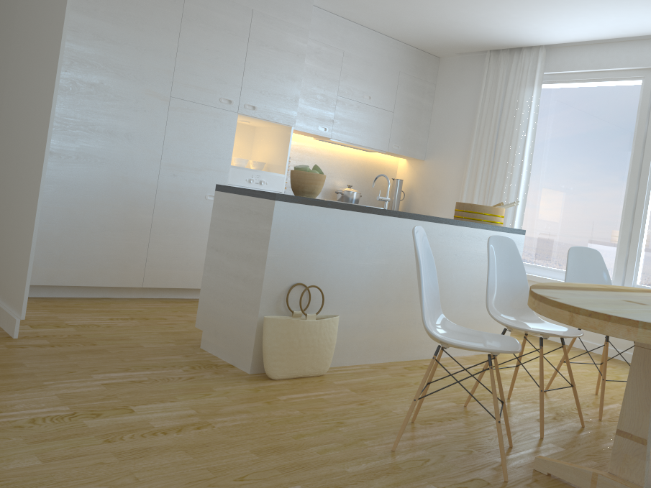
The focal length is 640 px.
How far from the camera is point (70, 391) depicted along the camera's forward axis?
8.95 feet

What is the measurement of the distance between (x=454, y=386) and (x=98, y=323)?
7.10 feet

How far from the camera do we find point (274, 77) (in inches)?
209

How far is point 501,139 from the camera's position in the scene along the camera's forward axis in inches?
243

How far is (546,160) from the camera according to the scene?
6.00m

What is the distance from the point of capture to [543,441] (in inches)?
117

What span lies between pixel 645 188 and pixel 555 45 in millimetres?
1617

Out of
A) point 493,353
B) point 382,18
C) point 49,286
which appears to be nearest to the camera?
point 493,353

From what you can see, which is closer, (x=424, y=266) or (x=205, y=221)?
(x=424, y=266)

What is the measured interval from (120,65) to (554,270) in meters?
4.12

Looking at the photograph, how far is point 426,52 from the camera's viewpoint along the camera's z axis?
6.78 m

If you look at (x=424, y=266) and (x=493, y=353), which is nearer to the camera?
(x=493, y=353)

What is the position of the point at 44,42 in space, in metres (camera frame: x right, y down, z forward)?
(-1.56, -1.12, 3.49)

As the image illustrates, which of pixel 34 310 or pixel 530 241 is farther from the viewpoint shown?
pixel 530 241

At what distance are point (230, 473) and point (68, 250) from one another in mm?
2780

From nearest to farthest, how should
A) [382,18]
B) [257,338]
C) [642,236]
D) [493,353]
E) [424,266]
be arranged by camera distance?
[493,353]
[424,266]
[257,338]
[642,236]
[382,18]

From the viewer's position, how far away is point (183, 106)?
482 cm

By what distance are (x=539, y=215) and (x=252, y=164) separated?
275 cm

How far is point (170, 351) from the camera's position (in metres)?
3.57

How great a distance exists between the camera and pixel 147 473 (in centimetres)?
209

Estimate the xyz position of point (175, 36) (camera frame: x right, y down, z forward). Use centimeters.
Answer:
(-112, -155, 469)

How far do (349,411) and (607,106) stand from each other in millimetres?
4053

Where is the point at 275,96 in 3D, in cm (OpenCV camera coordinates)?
(-43, -125, 535)
